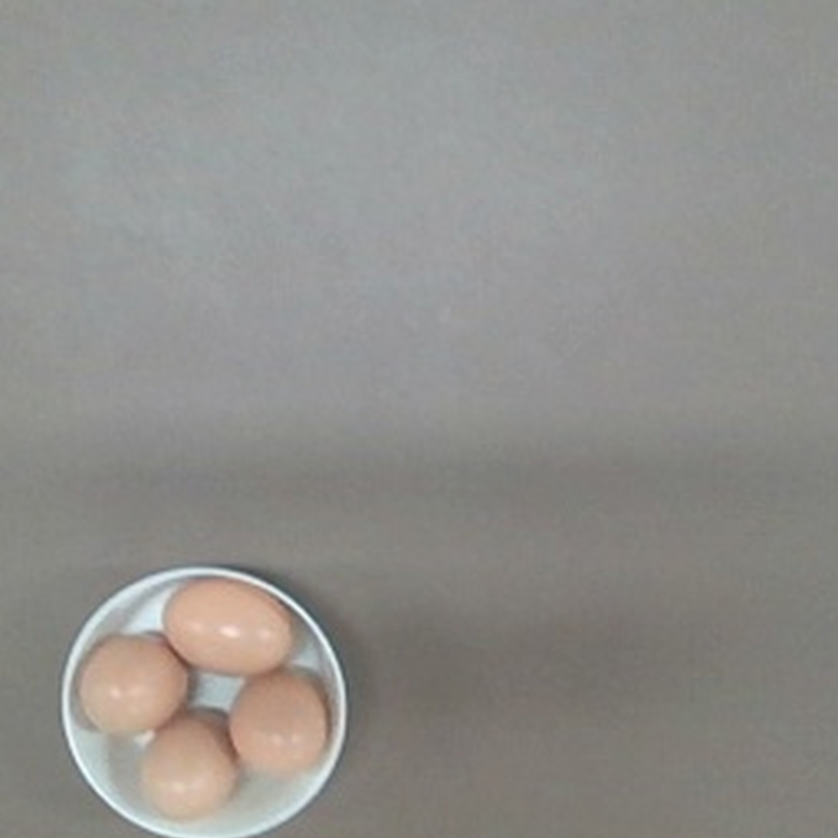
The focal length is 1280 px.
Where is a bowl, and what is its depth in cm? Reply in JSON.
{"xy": [106, 760], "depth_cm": 55.1}
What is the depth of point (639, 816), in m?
0.59
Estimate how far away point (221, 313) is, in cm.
56.0
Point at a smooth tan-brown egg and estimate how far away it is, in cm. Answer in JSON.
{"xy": [225, 622], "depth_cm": 53.4}
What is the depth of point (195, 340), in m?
0.56
